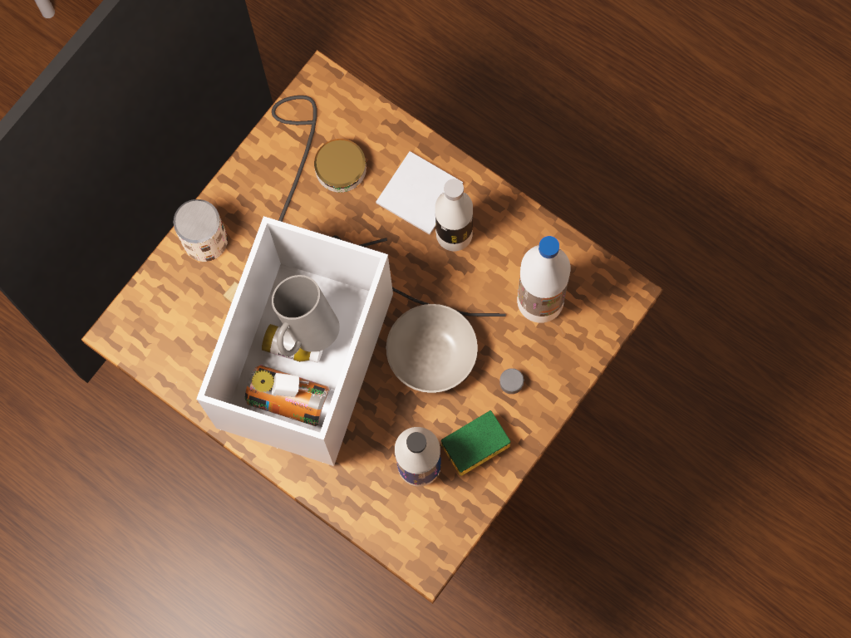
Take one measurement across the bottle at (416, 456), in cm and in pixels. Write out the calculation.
True size ≈ 6.7 cm
Endpoints: (396, 458), (440, 455)
Apparent size = √((440 − 396)² + (458 − 455)²) = 44 px
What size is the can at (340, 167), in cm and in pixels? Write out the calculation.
True size ≈ 9.0 cm
Endpoints: (340, 139), (340, 192)
Apparent size = 192 − 139 = 53 px
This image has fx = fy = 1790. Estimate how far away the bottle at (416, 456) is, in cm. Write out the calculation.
Distance = focal length × true size ÷ apparent size = 1790 × 6.7 ÷ 44 = 272.6 cm
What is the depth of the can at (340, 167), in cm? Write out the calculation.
Distance = focal length × true size ÷ apparent size = 1790 × 9.0 ÷ 53 = 304.0 cm
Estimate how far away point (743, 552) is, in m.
3.542
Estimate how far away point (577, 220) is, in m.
3.725
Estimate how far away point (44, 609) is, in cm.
354.0
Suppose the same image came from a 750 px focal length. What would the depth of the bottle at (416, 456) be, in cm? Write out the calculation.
Distance = focal length × true size ÷ apparent size = 750 × 6.7 ÷ 44 = 114.2 cm
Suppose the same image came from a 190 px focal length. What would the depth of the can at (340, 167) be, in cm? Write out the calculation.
Distance = focal length × true size ÷ apparent size = 190 × 9.0 ÷ 53 = 32.3 cm
